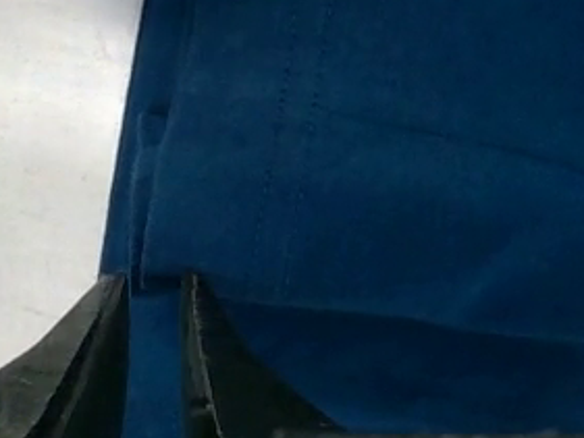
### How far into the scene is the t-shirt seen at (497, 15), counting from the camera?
around 14.4 cm

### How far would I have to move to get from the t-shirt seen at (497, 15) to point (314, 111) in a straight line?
around 3.5 cm

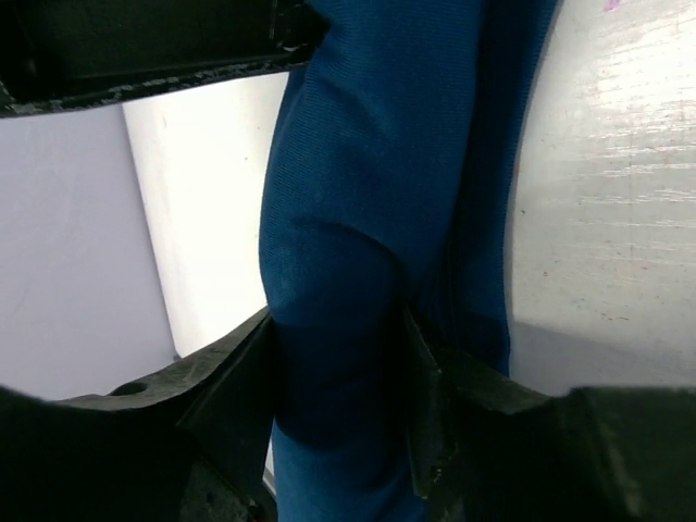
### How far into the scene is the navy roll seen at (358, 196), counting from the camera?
around 10.8 cm

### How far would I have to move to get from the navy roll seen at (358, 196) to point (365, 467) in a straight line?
around 8.4 cm

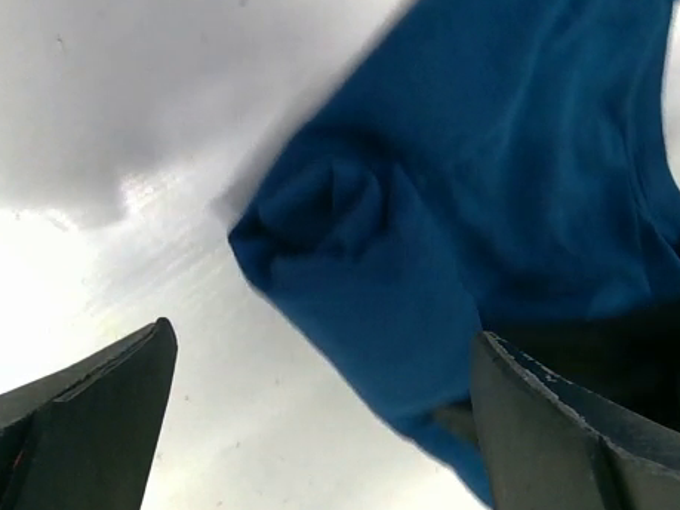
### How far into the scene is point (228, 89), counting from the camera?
around 17.2 cm

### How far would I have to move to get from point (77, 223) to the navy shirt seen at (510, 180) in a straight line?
around 16.1 cm

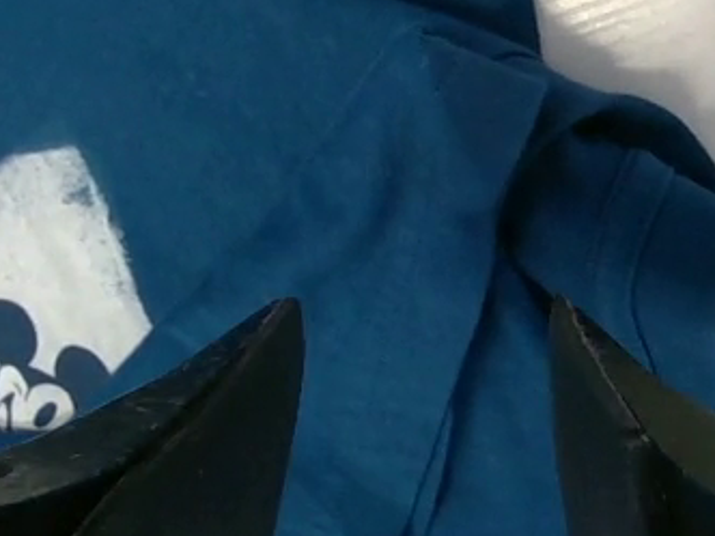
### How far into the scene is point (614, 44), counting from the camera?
around 17.2 cm

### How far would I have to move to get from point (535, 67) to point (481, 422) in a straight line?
around 9.3 cm

